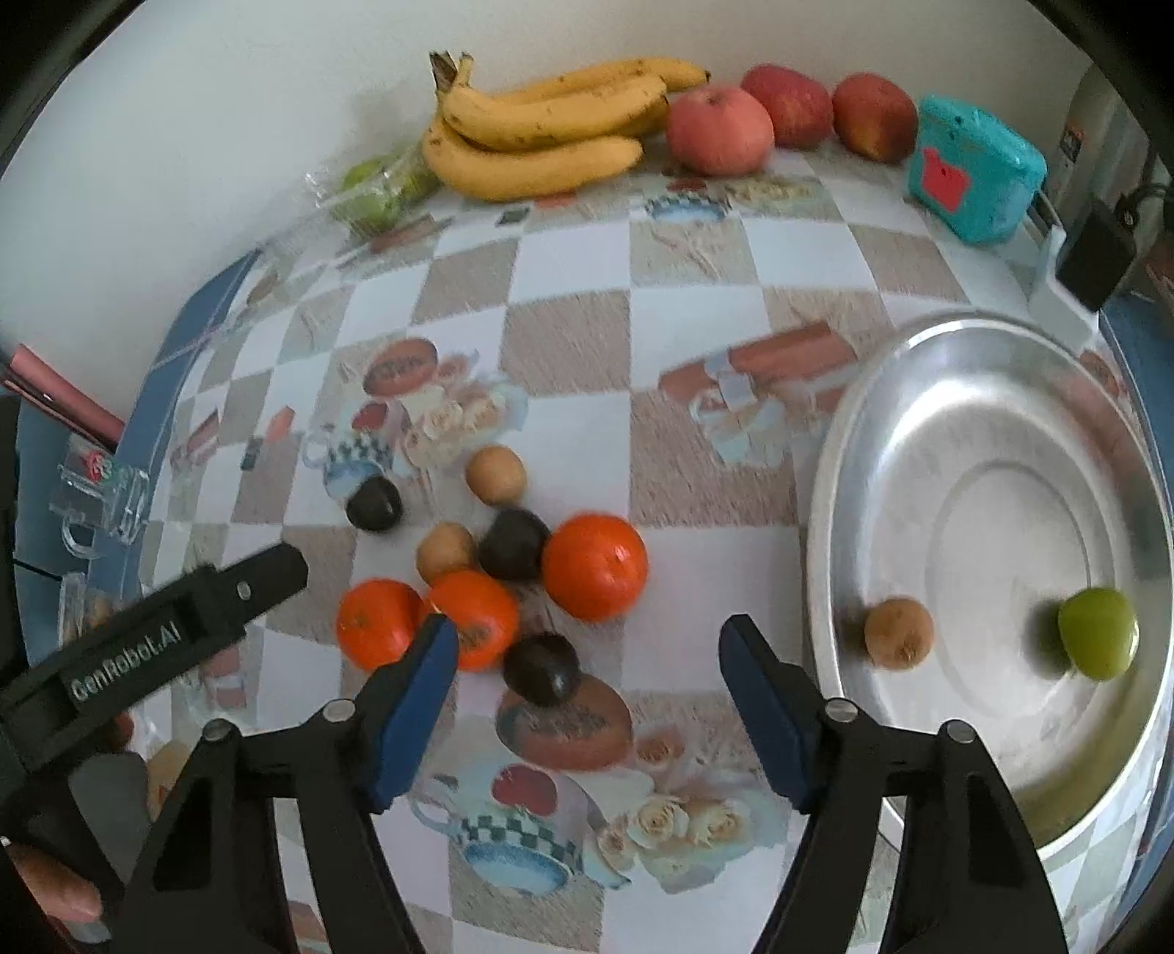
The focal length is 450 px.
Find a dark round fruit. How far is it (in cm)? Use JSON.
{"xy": [541, 668], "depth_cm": 14.5}
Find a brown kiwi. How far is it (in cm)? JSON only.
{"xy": [899, 633], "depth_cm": 11.6}
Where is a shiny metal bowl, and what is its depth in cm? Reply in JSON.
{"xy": [844, 470], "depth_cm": 13.1}
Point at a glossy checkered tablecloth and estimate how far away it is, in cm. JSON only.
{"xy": [571, 323], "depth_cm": 21.0}
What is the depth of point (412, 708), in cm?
7.9
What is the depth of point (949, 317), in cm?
13.2
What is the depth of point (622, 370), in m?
0.195
